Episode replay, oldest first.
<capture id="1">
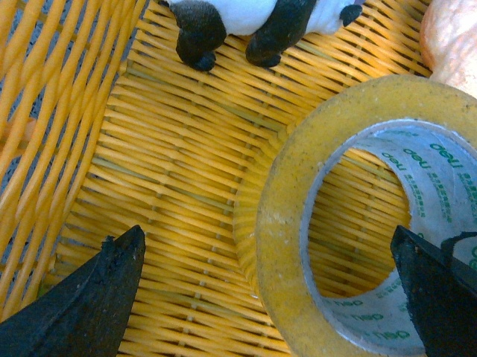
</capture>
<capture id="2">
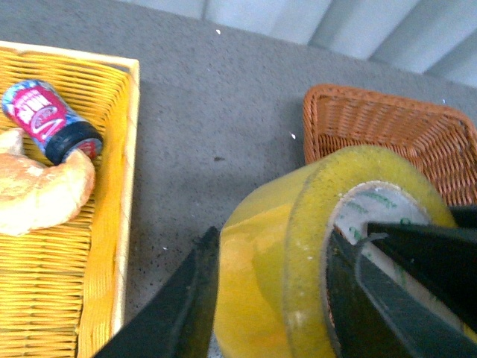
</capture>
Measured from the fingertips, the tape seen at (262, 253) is 7 millimetres away.
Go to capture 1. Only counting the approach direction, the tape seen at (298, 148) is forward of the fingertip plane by 8 millimetres.
